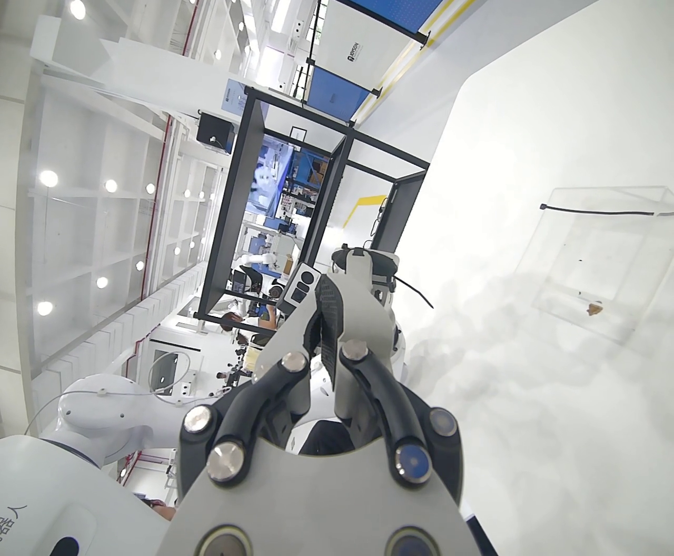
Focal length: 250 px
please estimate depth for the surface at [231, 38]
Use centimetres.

408.9

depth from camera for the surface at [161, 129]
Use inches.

141.1

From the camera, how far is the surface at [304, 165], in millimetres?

3690

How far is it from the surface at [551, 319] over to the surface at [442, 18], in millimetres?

3232

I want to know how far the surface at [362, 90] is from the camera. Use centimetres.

365.6

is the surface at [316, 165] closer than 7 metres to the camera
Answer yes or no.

yes

